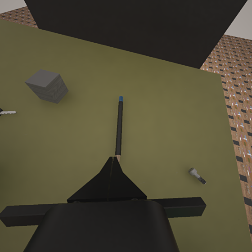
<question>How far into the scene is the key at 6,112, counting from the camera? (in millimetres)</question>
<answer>approximately 189 millimetres</answer>
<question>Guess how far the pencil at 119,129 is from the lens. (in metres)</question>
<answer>approximately 0.180 metres</answer>
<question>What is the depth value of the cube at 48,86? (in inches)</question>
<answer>approximately 7.1 inches</answer>
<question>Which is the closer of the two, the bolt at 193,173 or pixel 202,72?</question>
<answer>the bolt at 193,173</answer>
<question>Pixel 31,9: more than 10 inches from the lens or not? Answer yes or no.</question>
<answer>yes</answer>
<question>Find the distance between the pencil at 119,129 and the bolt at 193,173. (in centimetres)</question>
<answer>approximately 13.2 centimetres</answer>
